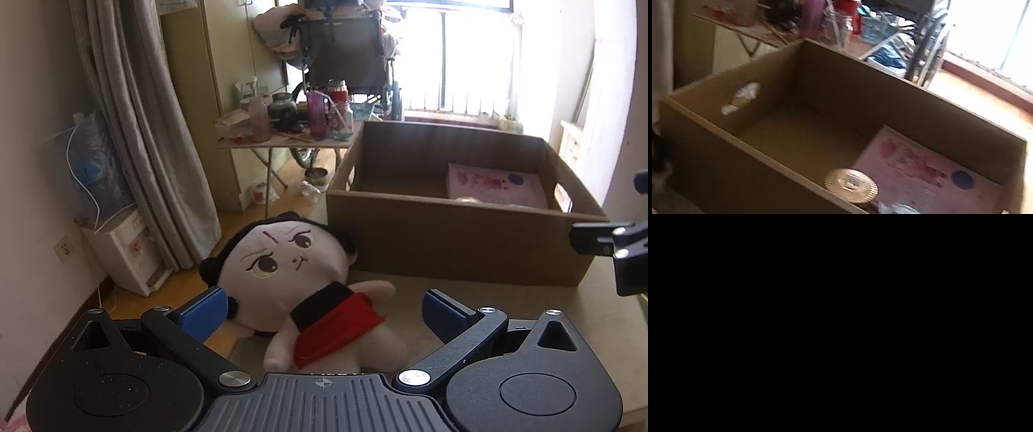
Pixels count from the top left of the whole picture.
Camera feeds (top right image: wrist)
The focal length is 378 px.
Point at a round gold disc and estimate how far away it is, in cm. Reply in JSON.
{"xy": [852, 184], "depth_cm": 41.0}
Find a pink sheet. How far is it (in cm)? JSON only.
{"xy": [929, 175], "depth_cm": 47.2}
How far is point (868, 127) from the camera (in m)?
0.550
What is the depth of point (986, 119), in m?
0.467
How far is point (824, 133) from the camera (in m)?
0.550
